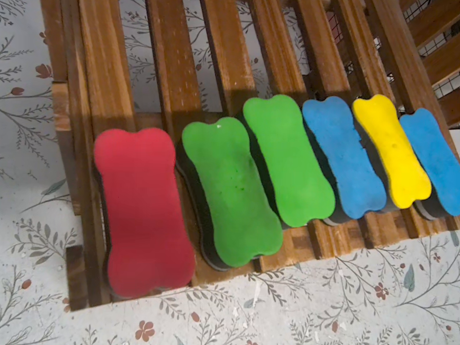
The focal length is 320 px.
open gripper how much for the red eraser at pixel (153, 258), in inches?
I'd say 1.3 in.
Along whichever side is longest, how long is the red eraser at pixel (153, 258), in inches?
2.6 in end to end.
